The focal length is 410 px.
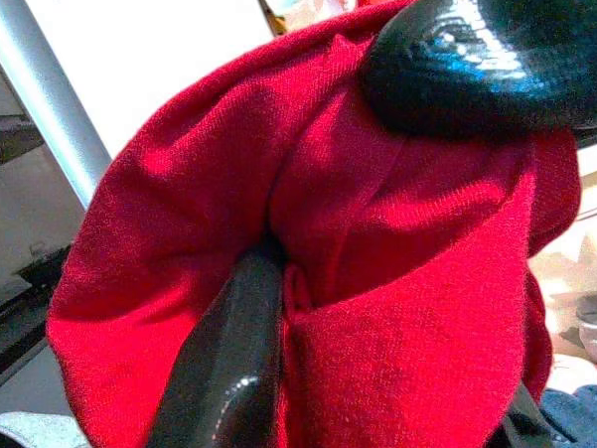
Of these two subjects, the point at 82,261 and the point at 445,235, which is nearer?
the point at 445,235

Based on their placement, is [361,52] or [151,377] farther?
[151,377]

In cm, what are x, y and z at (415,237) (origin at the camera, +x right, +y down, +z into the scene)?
(1.9, 0.2, 6.6)

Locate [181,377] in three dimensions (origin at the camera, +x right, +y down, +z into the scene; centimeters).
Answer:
(-1.8, 2.4, 6.3)

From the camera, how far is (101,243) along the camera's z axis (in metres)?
0.087

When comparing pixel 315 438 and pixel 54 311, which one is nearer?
pixel 315 438

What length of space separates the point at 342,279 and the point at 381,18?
4.6cm

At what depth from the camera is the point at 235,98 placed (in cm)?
7.3

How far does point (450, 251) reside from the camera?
0.063 meters

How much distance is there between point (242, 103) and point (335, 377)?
0.163 feet

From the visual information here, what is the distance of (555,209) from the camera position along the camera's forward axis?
71mm

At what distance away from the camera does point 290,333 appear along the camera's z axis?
0.261 feet

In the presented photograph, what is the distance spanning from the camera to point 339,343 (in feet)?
0.218

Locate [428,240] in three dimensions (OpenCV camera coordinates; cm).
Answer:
(2.1, 0.3, 6.6)

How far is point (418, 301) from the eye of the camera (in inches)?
2.41

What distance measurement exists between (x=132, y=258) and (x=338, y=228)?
0.155 feet

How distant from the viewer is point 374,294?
0.217 ft

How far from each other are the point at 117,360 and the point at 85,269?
0.022 metres

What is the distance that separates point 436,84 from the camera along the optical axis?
0.058m
